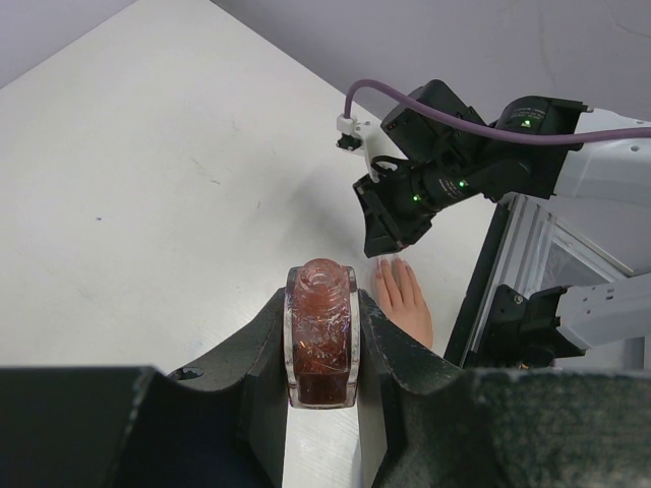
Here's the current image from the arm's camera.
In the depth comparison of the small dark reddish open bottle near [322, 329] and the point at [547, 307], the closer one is the small dark reddish open bottle near [322, 329].
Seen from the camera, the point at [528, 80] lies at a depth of 60cm.
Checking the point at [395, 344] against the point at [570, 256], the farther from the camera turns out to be the point at [570, 256].
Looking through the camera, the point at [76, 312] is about 45cm away.
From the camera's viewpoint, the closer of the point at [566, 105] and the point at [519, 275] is the point at [566, 105].
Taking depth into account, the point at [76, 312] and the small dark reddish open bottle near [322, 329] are 44cm apart.
